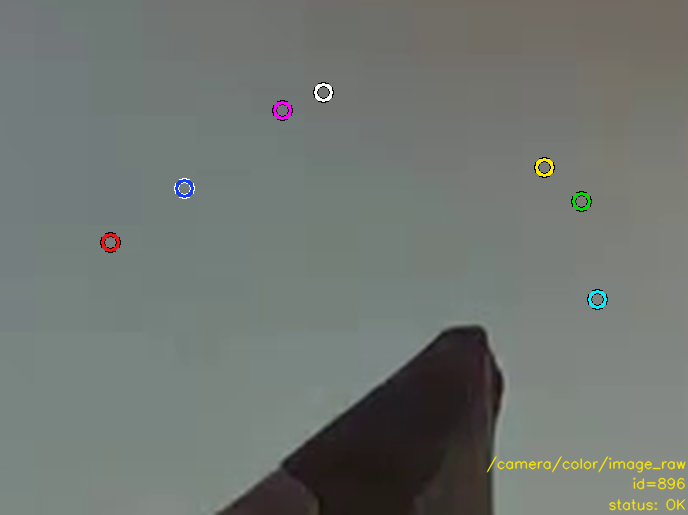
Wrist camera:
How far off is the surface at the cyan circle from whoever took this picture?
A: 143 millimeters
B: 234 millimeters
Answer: A
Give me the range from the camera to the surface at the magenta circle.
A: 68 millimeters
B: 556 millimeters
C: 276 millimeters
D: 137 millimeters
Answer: D
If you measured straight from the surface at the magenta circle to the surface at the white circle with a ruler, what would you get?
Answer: 5 millimeters.
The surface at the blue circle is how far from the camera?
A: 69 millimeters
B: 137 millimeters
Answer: B
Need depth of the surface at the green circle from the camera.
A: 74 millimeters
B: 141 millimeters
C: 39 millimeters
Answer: B
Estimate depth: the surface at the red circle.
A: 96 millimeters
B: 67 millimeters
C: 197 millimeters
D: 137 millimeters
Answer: D
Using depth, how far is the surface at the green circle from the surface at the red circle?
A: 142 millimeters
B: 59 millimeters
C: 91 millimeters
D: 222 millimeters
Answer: B
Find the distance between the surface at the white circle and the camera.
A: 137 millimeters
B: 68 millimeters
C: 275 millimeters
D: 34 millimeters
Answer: A
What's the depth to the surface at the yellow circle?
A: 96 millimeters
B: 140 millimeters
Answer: B
